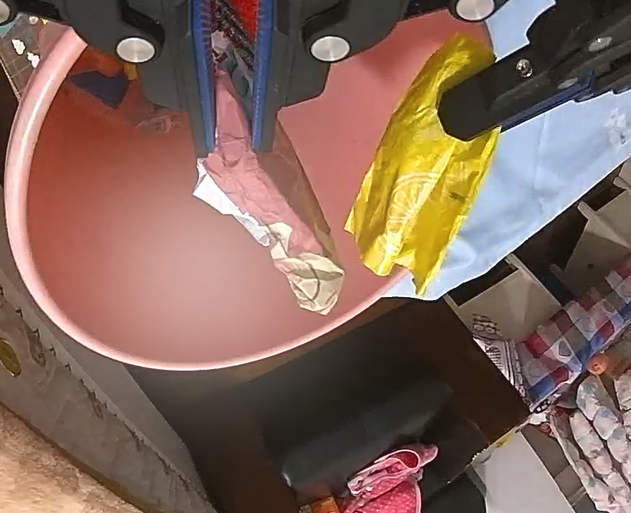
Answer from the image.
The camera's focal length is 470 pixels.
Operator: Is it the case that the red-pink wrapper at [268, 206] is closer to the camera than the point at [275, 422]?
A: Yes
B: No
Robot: A
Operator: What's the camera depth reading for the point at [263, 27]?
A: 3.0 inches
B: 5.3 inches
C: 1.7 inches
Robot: A
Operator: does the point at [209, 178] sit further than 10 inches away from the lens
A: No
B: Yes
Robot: A
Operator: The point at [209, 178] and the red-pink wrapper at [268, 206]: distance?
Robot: 0.7 inches.
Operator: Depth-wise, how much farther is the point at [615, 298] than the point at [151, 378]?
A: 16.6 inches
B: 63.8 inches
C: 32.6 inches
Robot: A
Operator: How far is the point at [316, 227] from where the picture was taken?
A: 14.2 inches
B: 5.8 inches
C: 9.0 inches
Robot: B
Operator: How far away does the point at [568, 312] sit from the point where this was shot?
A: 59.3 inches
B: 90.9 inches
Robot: A
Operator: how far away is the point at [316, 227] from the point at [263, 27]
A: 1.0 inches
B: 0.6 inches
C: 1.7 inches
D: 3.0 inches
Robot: D
